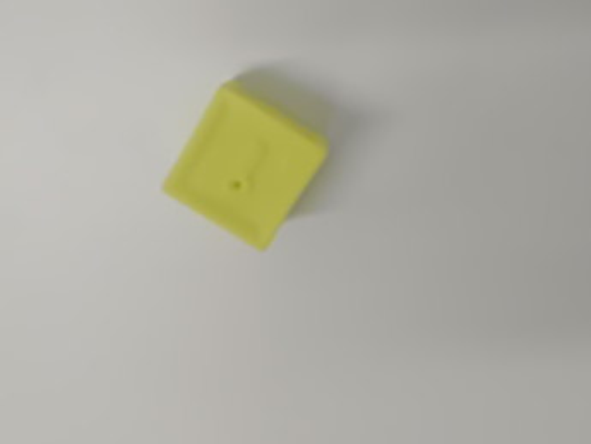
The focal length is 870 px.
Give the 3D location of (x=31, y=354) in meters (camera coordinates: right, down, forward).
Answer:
(-0.137, 0.069, 0.446)

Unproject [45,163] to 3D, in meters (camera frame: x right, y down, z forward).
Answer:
(-0.123, -0.029, 0.425)

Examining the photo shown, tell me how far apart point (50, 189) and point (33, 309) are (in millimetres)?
64

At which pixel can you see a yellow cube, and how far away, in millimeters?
(245,165), 375 millimeters

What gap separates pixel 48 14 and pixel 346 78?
14.4 cm

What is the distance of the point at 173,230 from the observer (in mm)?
432

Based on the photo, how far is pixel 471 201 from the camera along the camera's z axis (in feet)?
1.409

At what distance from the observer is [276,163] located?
374mm

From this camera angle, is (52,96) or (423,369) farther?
(423,369)

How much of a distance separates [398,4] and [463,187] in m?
0.093

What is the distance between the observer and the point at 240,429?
456mm

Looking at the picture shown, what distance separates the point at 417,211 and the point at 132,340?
15.9 centimetres

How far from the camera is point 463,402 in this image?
0.452m

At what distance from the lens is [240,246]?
43.4 cm

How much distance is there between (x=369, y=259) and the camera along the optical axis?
43.6cm

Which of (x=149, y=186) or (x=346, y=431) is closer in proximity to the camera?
(x=149, y=186)

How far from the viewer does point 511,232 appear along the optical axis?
1.419ft
